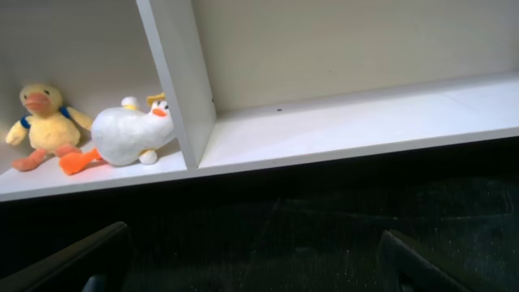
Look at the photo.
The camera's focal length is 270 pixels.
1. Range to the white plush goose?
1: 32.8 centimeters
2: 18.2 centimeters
1
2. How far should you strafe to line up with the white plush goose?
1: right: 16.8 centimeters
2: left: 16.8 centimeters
2
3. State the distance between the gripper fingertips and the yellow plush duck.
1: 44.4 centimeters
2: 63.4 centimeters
1
